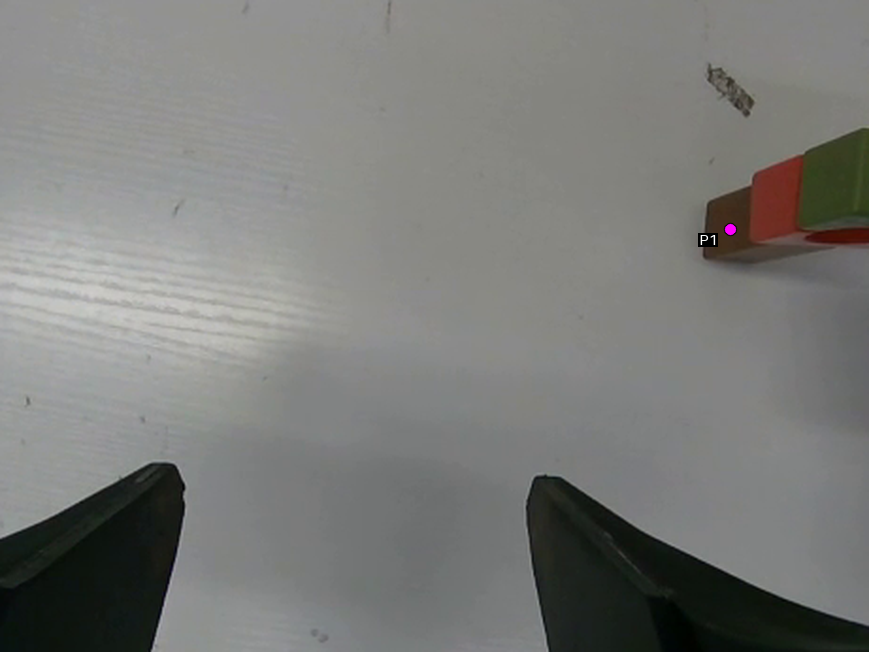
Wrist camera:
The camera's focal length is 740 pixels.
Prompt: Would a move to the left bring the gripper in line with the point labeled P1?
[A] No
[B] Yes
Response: [A]

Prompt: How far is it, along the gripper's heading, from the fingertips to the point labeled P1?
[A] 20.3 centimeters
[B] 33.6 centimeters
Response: [A]

